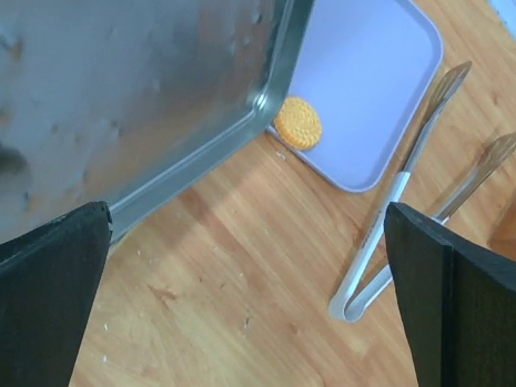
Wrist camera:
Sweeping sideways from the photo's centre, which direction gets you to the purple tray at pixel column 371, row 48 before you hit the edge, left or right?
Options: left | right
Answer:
right
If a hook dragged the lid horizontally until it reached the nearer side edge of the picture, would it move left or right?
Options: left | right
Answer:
left
